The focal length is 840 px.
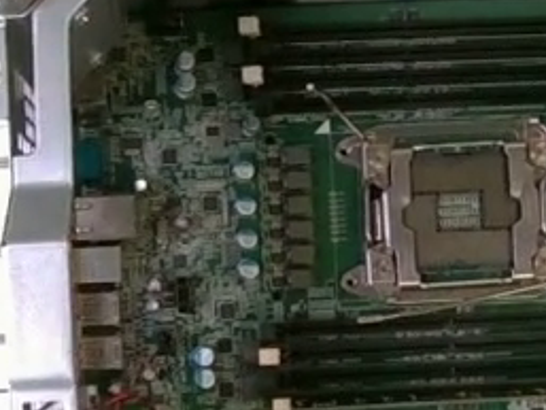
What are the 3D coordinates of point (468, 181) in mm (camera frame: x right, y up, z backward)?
(82, 9, -371)

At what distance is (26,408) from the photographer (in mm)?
198

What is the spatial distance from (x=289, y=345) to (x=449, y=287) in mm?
72

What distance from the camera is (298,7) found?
37.4 cm

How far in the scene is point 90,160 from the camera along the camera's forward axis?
0.35 m

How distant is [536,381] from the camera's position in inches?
14.34

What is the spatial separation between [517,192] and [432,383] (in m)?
0.09

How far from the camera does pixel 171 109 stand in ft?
1.19

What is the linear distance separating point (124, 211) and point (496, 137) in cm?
16.2

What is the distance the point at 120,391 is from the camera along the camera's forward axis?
0.33m

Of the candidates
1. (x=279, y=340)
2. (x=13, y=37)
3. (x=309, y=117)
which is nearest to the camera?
(x=13, y=37)

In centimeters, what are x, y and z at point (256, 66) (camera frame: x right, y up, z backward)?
(-0.8, 5.5, -35.1)

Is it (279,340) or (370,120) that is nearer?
(279,340)

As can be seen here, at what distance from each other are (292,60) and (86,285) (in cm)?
12.8

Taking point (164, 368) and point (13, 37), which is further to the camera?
point (164, 368)

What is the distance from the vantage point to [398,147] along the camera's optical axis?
0.37 meters

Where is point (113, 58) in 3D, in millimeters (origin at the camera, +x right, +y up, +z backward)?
(-68, 62, -363)

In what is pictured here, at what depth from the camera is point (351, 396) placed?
0.35m

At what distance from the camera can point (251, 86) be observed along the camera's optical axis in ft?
1.17

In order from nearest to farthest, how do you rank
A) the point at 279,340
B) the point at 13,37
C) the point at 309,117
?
the point at 13,37 < the point at 279,340 < the point at 309,117

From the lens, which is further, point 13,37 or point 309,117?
point 309,117

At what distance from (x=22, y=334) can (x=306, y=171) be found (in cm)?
18.2

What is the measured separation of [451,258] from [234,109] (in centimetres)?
11.1
